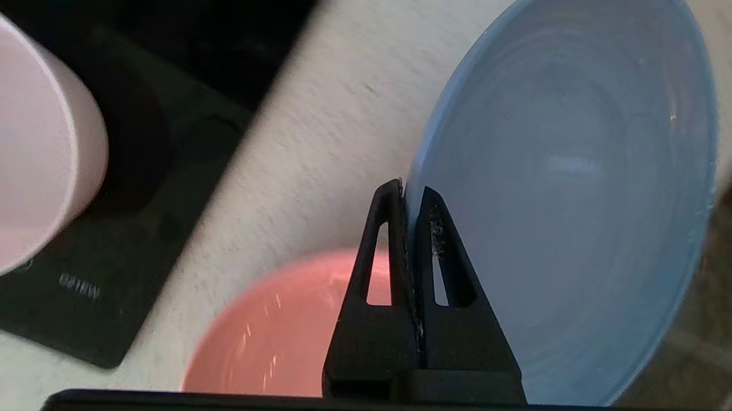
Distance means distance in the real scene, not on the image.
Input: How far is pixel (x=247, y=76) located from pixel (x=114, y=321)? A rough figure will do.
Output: My estimate is 16 cm.
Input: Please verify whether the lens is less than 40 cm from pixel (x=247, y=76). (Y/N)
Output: Y
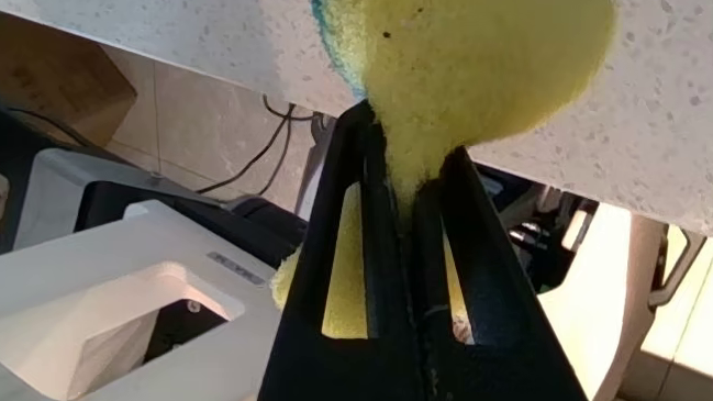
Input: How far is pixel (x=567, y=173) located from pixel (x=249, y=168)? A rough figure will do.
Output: My estimate is 136 cm.
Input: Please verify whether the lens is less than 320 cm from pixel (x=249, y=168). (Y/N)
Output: Y
